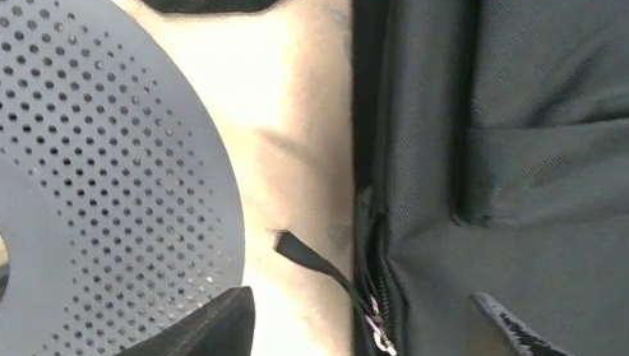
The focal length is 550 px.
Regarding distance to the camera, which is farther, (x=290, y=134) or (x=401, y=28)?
(x=290, y=134)

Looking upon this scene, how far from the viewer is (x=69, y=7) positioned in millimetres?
167

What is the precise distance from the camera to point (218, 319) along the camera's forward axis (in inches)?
4.63

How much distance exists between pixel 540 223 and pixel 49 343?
0.193 meters

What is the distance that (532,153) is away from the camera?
0.199 metres

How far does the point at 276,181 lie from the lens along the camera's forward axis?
26.7 centimetres

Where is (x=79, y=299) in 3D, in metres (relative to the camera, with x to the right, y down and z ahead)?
(-0.076, 0.040, 0.188)

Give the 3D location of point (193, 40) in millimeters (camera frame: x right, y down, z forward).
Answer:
(-49, -57, 240)

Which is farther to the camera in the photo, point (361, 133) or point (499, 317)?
point (361, 133)

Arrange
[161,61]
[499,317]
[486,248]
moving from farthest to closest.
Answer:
[486,248] → [161,61] → [499,317]

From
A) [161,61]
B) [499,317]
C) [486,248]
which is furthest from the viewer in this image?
[486,248]

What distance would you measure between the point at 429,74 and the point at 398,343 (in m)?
0.104

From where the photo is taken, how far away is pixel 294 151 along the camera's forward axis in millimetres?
265

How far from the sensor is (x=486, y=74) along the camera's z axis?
0.191 meters

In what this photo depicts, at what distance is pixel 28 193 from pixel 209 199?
5.3 centimetres

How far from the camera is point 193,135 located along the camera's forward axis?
0.611ft

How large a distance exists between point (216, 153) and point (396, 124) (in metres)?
0.064

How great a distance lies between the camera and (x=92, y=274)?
18.8cm

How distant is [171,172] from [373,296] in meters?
0.090

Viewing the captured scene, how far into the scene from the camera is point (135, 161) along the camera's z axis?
0.608 feet

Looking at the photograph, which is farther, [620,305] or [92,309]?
[620,305]

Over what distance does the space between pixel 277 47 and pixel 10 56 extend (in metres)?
0.111

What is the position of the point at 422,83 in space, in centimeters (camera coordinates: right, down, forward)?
(3.9, -3.4, 19.6)
